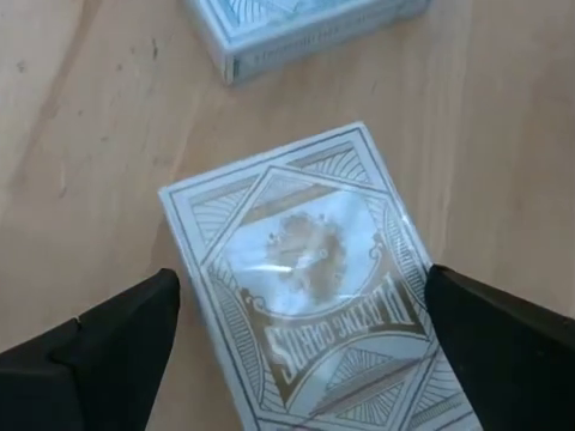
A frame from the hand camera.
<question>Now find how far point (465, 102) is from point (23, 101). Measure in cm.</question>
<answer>~14.6 cm</answer>
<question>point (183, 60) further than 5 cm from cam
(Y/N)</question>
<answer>Y.</answer>
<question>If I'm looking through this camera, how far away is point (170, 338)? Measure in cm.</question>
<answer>Its depth is about 9.5 cm.</answer>
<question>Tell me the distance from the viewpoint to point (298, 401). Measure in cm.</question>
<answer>I'd say 10.0 cm.</answer>
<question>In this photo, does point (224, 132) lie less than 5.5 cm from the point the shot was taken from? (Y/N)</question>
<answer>N.</answer>
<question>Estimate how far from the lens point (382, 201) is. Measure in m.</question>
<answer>Its depth is about 0.114 m.</answer>
